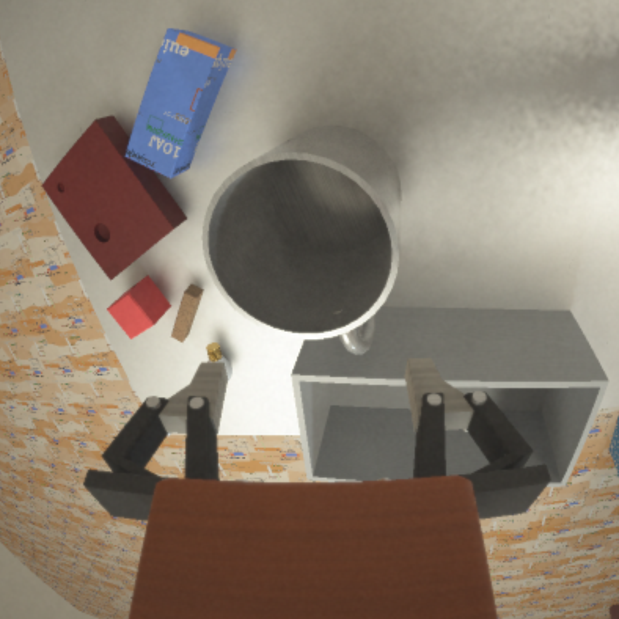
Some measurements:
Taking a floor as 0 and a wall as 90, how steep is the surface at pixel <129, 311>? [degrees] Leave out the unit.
1
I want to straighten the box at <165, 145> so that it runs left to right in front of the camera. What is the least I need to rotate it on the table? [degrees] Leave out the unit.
64
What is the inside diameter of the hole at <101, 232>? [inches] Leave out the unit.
0.7
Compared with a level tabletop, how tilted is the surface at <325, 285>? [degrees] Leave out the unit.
90
